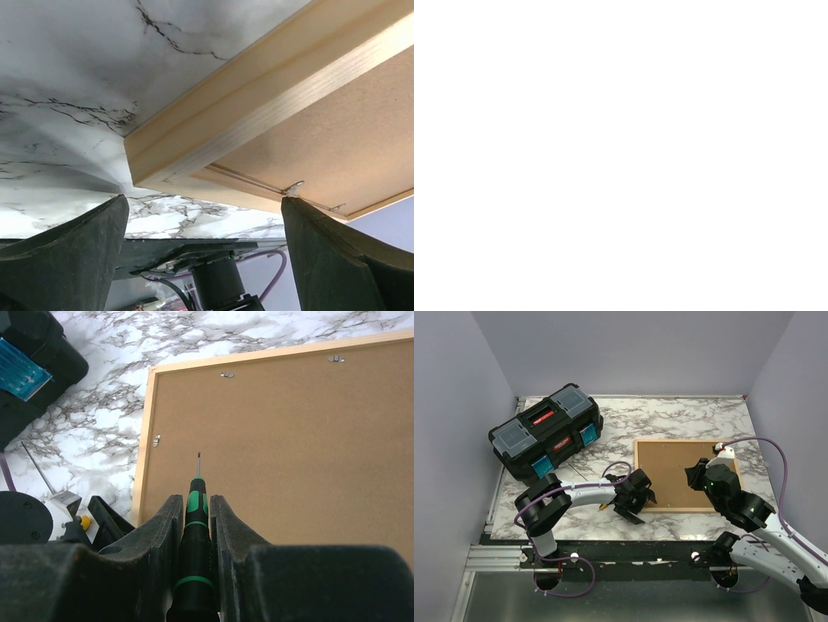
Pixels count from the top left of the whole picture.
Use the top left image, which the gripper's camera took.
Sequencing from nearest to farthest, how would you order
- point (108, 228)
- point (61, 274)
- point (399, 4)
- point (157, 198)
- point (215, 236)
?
point (399, 4), point (61, 274), point (108, 228), point (157, 198), point (215, 236)

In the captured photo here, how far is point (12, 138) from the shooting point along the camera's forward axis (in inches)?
3.75

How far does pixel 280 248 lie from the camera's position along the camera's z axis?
0.626m

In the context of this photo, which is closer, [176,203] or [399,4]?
[399,4]

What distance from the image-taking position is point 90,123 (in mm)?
100

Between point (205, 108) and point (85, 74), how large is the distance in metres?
0.034

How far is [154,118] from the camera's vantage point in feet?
0.338

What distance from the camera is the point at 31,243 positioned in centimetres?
8.7

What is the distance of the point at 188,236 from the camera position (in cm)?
28.8

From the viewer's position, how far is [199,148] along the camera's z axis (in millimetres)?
89

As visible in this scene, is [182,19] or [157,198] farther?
[157,198]

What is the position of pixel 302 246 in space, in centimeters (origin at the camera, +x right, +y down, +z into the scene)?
(3.8, 3.6, 11.6)

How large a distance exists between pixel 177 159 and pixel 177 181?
0.060 feet

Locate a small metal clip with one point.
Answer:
(294,187)

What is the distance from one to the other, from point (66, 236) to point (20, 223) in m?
0.079

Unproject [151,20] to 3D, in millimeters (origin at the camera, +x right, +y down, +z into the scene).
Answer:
(-13, -32, 73)

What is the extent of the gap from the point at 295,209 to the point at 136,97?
80 mm

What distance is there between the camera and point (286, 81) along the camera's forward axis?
0.074 m
